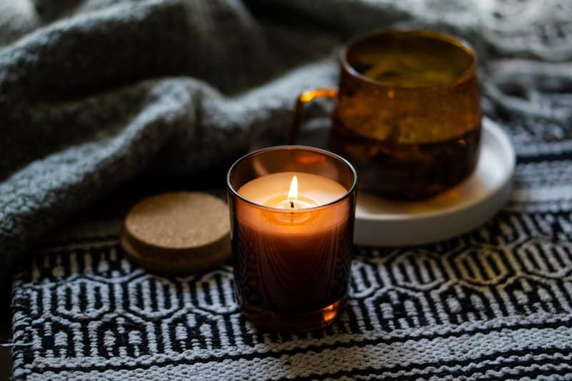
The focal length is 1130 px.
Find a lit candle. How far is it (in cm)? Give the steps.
Pixel: (293, 246)
Opposite edges: (286, 329), (300, 148)
Size in the image = √((300 - 286)² + (329 - 148)²) = 182 px
Actual size ≈ 10.1 cm
Depth = focal length × actual size / size in the image = 1130 × 10.1 / 182 = 62.7 cm
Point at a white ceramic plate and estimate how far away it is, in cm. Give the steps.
Pixel: (443, 205)
Opposite edges: (356, 242), (514, 162)
Size in the image = √((514 - 356)² + (242 - 162)²) = 177 px
Actual size ≈ 11.4 cm
Depth = focal length × actual size / size in the image = 1130 × 11.4 / 177 = 72.8 cm
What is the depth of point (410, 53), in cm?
76.3
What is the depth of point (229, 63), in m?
0.842
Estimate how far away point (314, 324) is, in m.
0.650
